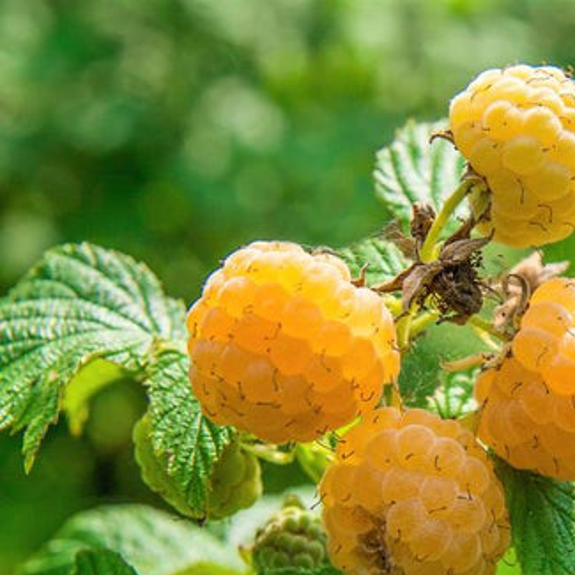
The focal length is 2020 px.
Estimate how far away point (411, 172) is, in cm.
22.1
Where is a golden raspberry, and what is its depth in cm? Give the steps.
Location: (289, 344)
Opposite edges: (186, 321), (397, 368)
Apparent span = sqrt((397 - 186)^2 + (368 - 321)^2) = 216 px
Real span: about 1.9 cm
Depth = focal length * real span / apparent span = 2020 * 1.9 / 216 = 17.8 cm
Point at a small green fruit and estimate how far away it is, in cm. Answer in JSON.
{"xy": [289, 538], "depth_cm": 21.1}
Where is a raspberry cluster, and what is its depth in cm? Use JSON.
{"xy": [349, 358], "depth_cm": 17.7}
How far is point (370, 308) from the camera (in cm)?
18.1
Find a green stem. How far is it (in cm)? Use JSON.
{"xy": [443, 220], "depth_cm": 18.9}
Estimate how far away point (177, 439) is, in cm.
18.8
